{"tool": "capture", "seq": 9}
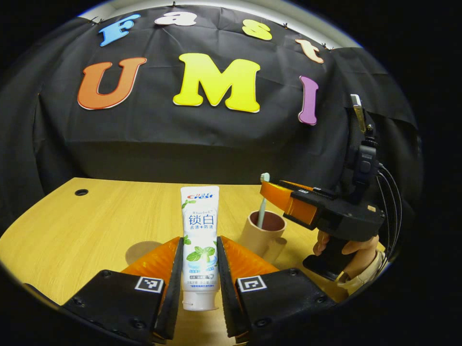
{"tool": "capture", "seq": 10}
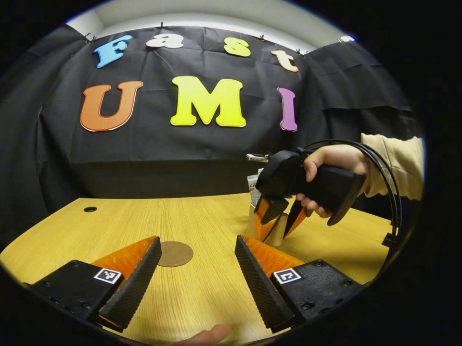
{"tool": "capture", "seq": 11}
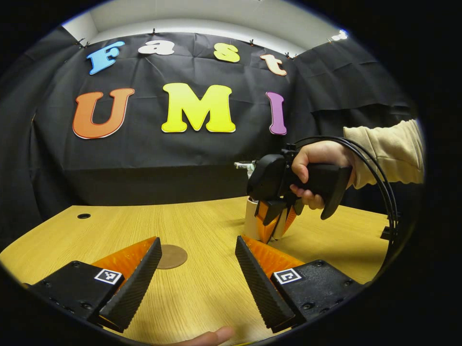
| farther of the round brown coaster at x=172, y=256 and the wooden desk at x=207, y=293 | the round brown coaster |
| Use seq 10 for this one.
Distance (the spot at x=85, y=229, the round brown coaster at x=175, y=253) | 0.243 metres |
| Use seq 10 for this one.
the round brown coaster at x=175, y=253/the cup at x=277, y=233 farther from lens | the cup |
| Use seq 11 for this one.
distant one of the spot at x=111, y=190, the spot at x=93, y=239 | the spot at x=111, y=190 |
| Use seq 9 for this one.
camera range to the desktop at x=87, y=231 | 0.196 metres |
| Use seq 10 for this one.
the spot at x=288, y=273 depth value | 0.071 metres |
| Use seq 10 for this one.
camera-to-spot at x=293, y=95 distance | 0.780 metres |
